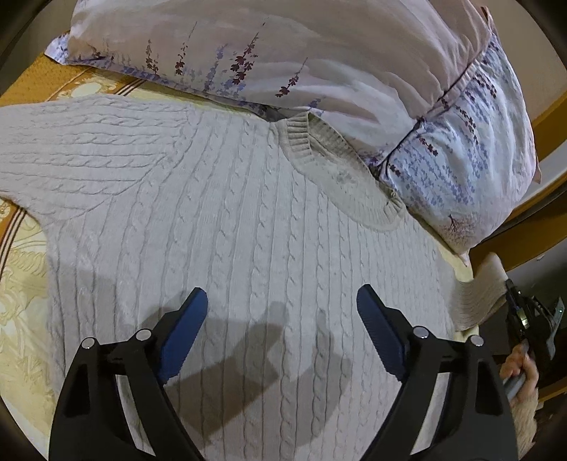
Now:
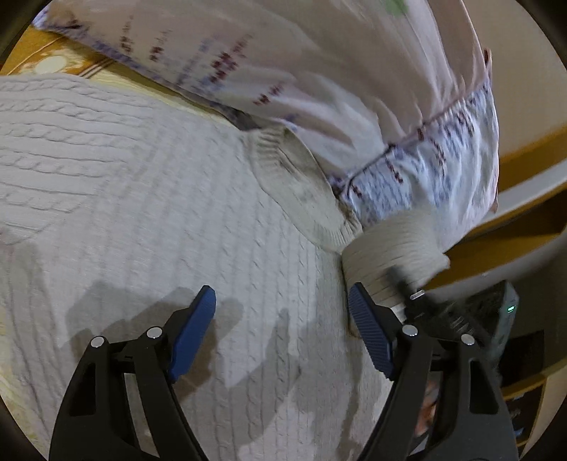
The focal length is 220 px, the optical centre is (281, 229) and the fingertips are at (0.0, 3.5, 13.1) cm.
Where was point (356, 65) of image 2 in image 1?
[358, 44]
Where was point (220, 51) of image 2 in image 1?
[234, 55]
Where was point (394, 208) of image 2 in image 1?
[434, 182]
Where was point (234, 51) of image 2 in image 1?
[245, 53]
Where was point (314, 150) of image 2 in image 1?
[342, 131]
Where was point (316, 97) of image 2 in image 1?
[331, 80]
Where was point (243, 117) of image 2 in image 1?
[271, 111]
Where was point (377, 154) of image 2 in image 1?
[407, 130]
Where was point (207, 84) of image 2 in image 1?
[232, 86]
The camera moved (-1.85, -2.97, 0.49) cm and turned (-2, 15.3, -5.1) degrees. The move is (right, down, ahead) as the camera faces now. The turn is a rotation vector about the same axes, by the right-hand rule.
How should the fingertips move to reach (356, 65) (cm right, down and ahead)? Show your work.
Match in image 1: (358, 44)
Lens distortion: too large to triangulate
Estimated depth ≈ 15.2 cm
Right of the camera ≈ 6.9 cm
Down from the camera ≈ -15.1 cm
Offset = (right, down, depth) - fingertips = (6.9, -15.1, 15.2) - (0.0, 3.5, 13.1) = (6.9, -18.6, 2.1) cm
Between the fingers? no
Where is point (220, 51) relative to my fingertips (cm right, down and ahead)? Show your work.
Match in image 1: (234, 55)
Lens distortion: too large to triangulate
Estimated depth ≈ 13.3 cm
Right of the camera ≈ -5.1 cm
Down from the camera ≈ -14.8 cm
Offset = (right, down, depth) - fingertips = (-5.1, -14.8, 13.3) - (0.0, 3.5, 13.1) = (-5.1, -18.3, 0.2) cm
Between the fingers? no
